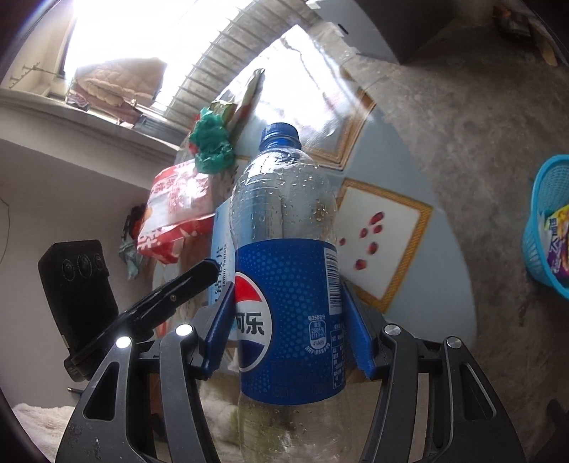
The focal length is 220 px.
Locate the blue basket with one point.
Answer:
[549, 228]

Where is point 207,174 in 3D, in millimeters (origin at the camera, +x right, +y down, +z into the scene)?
(-115, -83, 276)

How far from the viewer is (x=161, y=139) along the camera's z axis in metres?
1.41

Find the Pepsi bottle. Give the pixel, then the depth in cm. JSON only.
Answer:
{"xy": [288, 285], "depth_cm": 9.3}

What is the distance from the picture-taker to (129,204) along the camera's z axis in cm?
116.1

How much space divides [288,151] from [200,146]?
216mm

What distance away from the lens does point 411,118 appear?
578 millimetres

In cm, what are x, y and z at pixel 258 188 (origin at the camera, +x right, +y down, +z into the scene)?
(-1.7, -2.4, 11.2)

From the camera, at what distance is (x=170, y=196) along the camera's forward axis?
291mm

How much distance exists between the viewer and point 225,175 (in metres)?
0.29

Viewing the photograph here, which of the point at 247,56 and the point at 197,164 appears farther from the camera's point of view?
the point at 247,56

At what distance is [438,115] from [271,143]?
690 millimetres

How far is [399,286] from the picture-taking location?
106 millimetres

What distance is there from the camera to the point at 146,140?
3.506 ft

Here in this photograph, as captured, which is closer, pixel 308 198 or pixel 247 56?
pixel 308 198

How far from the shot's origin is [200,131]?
0.27 m

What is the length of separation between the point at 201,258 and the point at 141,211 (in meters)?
1.30

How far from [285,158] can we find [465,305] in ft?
0.42

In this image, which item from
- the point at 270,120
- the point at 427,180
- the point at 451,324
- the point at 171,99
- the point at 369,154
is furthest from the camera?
the point at 171,99
